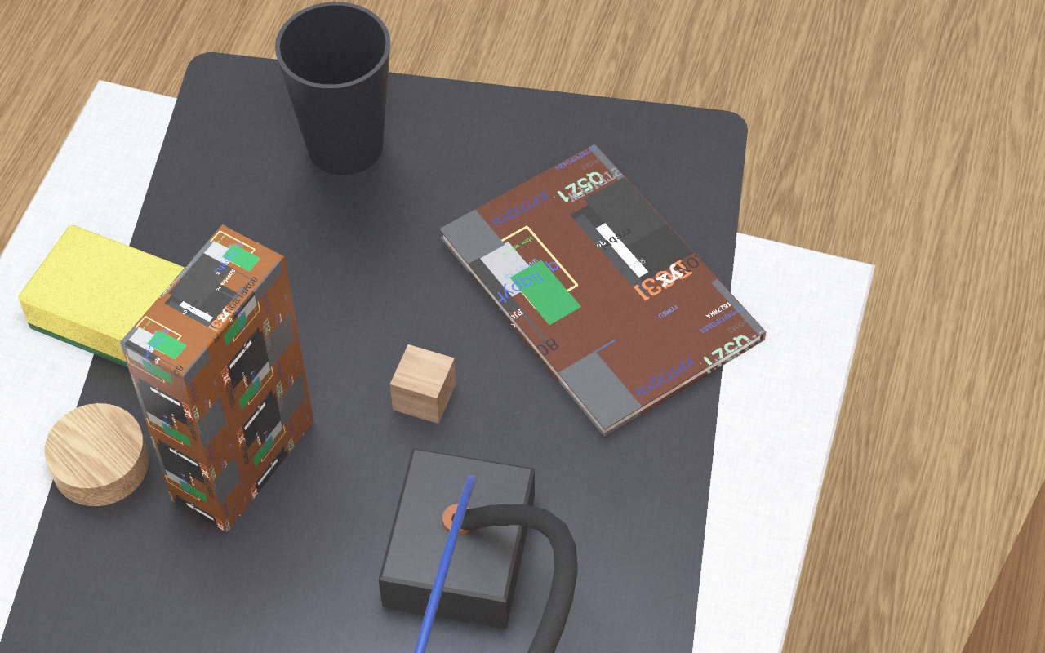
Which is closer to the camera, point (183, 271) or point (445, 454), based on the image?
point (183, 271)

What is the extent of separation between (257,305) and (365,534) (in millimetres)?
177

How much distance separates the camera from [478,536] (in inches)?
42.18

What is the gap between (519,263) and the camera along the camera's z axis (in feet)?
3.98

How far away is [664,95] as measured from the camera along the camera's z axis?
232.6 centimetres

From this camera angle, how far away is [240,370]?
3.376ft

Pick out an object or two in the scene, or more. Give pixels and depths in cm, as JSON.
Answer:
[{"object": "book", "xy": [601, 289], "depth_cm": 120.0}, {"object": "cylinder", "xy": [96, 455], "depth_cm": 111.9}]

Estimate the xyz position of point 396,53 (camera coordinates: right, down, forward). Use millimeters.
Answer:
(-158, -343, 2364)

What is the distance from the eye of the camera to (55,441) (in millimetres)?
1124

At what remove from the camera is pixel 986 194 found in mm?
2242

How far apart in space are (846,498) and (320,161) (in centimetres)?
94.7

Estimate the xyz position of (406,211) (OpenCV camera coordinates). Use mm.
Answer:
(-77, -76, 1247)

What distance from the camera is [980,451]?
204.8 cm

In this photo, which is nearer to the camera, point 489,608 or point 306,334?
point 489,608

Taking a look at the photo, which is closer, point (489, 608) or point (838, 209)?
point (489, 608)

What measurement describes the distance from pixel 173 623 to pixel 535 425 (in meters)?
0.25

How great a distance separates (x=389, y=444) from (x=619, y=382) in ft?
0.48

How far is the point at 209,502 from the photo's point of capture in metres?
1.09
